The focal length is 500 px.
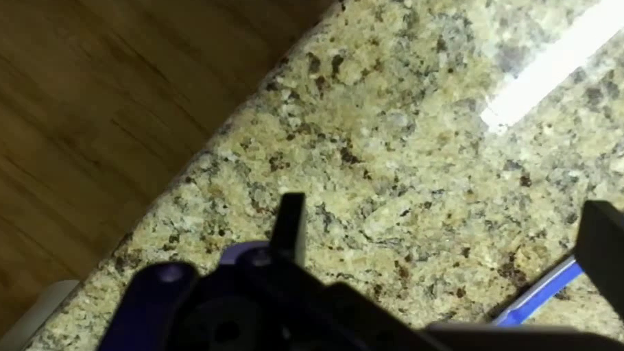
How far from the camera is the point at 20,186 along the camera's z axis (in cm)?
132.6

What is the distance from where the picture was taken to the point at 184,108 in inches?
47.46

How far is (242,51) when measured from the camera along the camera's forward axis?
114.2cm

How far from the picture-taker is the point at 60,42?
118.4 centimetres

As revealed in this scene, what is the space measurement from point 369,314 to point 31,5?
130.5 centimetres

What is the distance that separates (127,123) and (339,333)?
1.240 metres

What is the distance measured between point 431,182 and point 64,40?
1135mm

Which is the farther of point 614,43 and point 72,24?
point 72,24

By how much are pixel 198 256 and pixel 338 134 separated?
12.1cm

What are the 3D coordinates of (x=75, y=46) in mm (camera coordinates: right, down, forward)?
(-534, -293, 1183)

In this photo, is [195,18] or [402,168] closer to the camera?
[402,168]

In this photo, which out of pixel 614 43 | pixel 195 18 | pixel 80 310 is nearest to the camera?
pixel 614 43

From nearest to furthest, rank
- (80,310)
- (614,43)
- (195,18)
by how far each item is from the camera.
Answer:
(614,43) → (80,310) → (195,18)

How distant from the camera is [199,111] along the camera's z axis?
1.203 m

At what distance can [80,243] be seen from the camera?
1369 mm

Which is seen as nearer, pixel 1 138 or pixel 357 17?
pixel 357 17

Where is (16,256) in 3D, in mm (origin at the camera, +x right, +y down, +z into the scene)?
(-774, 212, 1408)

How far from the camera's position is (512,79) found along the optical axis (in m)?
0.257

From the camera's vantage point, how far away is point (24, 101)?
4.077ft

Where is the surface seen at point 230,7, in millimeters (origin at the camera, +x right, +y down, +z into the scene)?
(-178, -370, 1112)

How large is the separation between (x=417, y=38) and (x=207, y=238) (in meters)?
0.174

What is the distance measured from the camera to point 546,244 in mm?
289

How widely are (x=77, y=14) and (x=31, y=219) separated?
0.546 m
